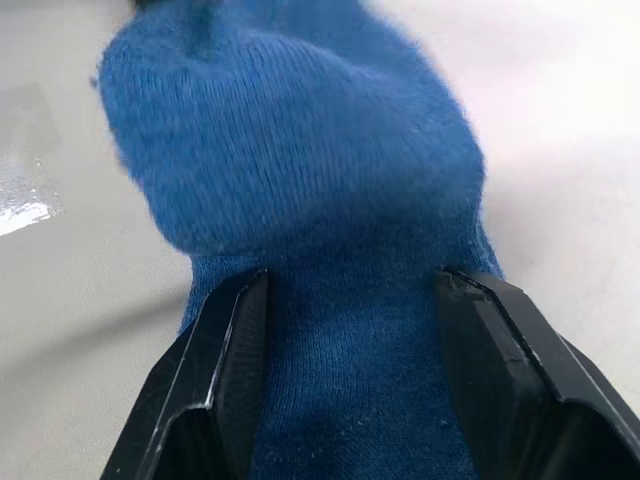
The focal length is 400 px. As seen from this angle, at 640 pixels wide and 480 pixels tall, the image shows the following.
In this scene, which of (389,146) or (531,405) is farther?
(389,146)

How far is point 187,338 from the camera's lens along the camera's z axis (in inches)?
2.71

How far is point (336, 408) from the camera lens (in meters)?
0.089

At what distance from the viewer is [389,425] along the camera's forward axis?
0.292 feet

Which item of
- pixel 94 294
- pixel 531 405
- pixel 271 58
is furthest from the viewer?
pixel 94 294

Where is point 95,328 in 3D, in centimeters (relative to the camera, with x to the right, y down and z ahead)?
(-5.6, 2.3, 9.8)

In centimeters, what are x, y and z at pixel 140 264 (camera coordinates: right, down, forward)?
(-4.6, 0.7, 10.1)

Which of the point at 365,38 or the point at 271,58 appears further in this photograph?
the point at 365,38

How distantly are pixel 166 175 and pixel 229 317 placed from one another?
0.102 feet

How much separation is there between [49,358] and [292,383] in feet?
0.199

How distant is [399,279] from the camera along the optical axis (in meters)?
0.096

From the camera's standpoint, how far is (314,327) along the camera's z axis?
94mm

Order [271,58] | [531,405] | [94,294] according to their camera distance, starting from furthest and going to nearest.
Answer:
[94,294], [271,58], [531,405]

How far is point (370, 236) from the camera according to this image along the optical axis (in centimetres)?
9.0

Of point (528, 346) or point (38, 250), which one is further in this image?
point (38, 250)

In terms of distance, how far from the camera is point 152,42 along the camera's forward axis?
0.084 m

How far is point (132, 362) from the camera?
0.094m

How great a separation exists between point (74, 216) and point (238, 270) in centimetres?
5.7

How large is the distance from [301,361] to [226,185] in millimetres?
44

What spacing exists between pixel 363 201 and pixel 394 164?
0.010 m

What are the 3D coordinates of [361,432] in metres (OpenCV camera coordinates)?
(0.010, 0.044, 0.088)

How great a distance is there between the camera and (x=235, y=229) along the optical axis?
8.0cm

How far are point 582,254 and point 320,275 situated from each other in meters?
0.076
